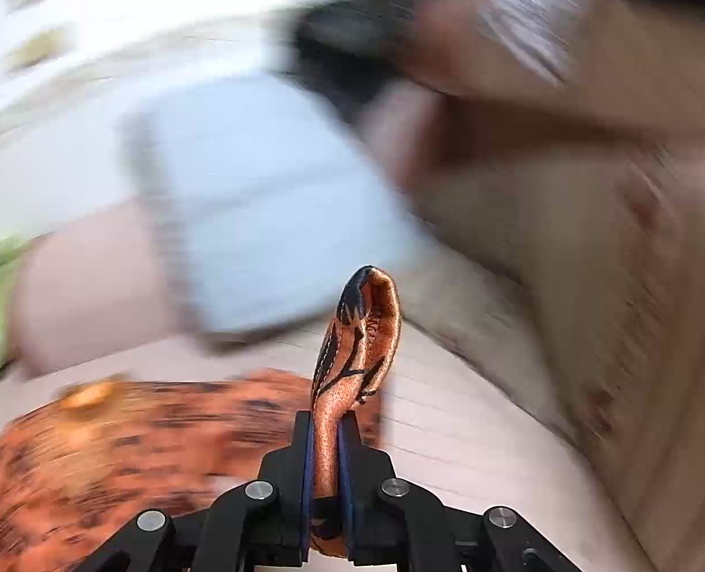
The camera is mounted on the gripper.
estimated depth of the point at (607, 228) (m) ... 0.252
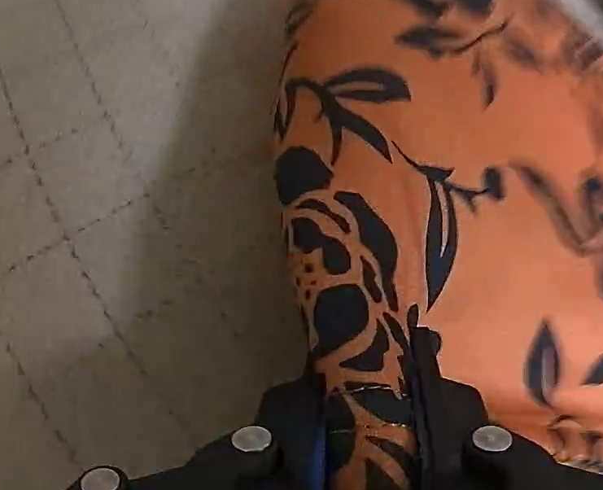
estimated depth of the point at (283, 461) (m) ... 0.078
